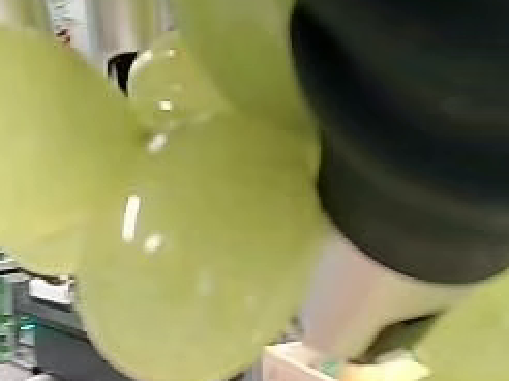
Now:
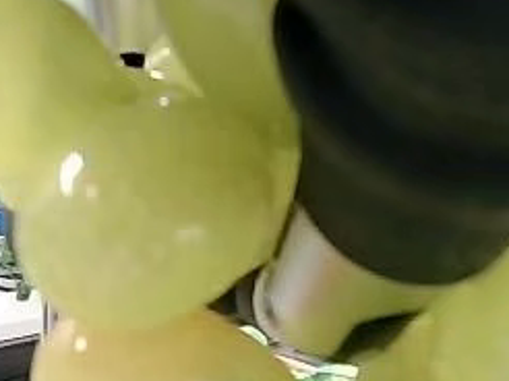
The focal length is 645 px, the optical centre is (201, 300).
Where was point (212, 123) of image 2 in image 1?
moved
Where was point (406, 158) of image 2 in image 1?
on the gripper
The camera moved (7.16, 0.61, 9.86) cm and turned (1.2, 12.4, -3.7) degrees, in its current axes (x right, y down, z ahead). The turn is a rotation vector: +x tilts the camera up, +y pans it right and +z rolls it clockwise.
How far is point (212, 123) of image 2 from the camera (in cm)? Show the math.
Same point in image 1: it moved, so can't triangulate
Depth ≈ 7.6 cm
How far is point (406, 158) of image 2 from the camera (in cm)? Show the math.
Same point in image 1: it moves with the camera, so can't triangulate
Depth ≈ 5.6 cm
